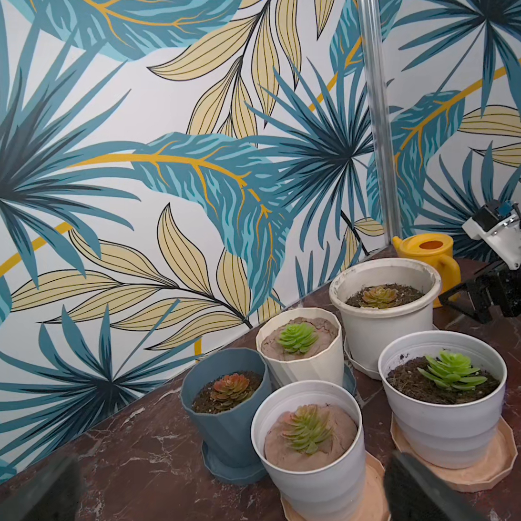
[request] Sideways, where's the blue-grey pot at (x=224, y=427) compared to the fingertips? A rough figure will do.
[reply] 10 millimetres to the left or so.
[request] How far does the TCP still need to travel forward to reach the level of the blue-grey pot? A rough figure will do.
[reply] Looks like 239 millimetres.
